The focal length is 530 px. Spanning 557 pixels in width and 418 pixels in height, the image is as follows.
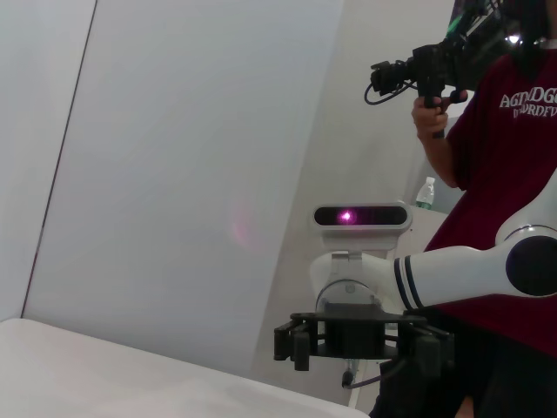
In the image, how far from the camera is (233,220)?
915mm

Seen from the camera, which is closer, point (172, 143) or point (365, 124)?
point (172, 143)

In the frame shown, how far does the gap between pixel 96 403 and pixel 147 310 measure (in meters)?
0.262

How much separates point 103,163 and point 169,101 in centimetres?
15.3

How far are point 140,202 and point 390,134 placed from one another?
128.3cm

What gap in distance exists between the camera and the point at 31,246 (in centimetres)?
86.8

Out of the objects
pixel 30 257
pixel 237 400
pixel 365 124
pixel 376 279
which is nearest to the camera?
pixel 376 279

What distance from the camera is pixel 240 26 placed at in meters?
0.908

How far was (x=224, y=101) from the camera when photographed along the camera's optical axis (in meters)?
0.910

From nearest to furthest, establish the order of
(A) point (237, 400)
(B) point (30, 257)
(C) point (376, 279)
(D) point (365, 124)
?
(C) point (376, 279), (A) point (237, 400), (B) point (30, 257), (D) point (365, 124)

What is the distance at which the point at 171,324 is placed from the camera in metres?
0.909

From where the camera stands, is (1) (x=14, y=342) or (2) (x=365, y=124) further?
(2) (x=365, y=124)

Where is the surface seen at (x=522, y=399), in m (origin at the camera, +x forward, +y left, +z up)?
(0.875, -0.409, -0.307)

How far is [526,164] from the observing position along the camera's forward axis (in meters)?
0.987

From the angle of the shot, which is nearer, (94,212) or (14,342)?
(14,342)

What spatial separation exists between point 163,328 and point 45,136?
1.200 ft

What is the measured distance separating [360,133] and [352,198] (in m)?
0.244

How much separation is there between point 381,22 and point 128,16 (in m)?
1.281

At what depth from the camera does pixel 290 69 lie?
920mm

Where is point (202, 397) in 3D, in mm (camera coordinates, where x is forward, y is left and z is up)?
(744, 98, -260)

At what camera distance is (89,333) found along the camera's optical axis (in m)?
0.900

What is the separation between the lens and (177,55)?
90.1 cm

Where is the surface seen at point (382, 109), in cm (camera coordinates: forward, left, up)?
(196.1, -40.5, 37.8)
